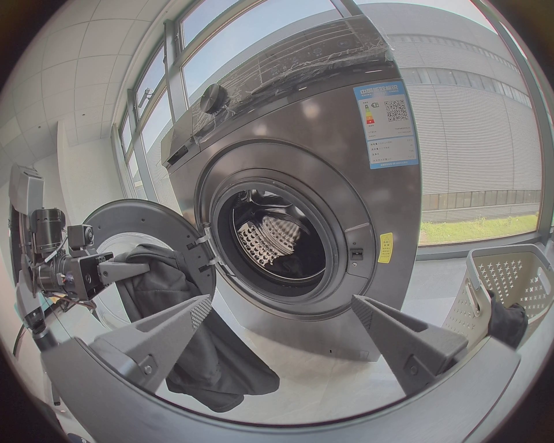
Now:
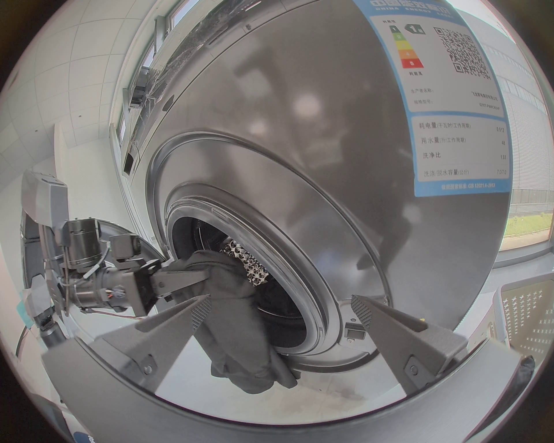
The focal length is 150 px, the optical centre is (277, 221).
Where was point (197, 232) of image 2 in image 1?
[231, 212]
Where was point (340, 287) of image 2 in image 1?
[345, 219]
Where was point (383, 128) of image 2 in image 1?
[357, 146]
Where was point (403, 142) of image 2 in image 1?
[364, 150]
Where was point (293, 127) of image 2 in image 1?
[325, 144]
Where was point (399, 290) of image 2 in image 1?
[373, 214]
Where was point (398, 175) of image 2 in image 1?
[363, 162]
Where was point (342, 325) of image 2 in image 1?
[348, 251]
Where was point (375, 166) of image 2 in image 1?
[355, 159]
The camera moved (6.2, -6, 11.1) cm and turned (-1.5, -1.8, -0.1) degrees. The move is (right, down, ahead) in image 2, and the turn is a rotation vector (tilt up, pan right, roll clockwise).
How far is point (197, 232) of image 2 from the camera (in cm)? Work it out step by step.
Match in image 1: (231, 212)
Lens distortion: too large to triangulate
Depth ≈ 30.5 cm
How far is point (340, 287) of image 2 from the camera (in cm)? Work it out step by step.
Match in image 1: (345, 219)
Lens distortion: too large to triangulate
Depth ≈ 10.5 cm
